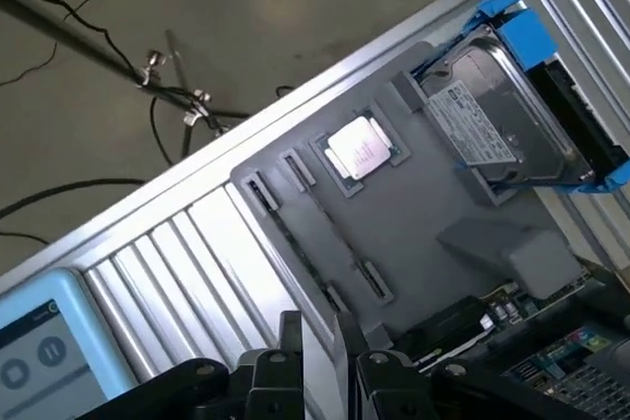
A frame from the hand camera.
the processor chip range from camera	35.0 cm
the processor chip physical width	4.8 cm
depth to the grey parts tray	36.0 cm
